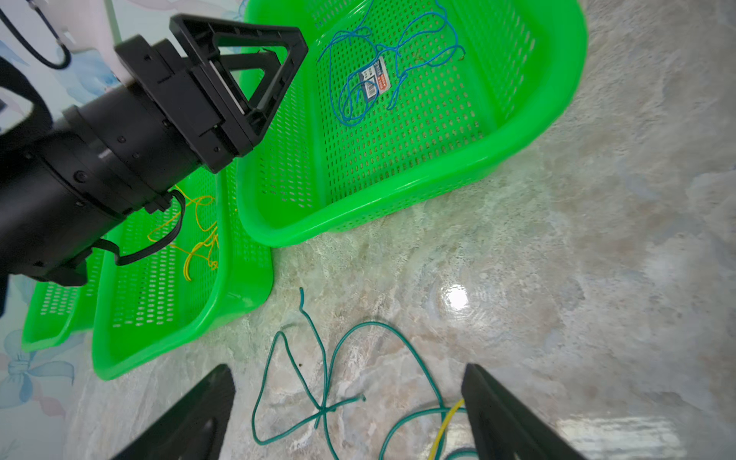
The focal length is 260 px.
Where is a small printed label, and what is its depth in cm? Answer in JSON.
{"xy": [374, 77], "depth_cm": 33.0}
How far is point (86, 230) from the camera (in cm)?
14.5
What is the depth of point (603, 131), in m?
0.198
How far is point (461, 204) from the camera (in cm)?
23.8
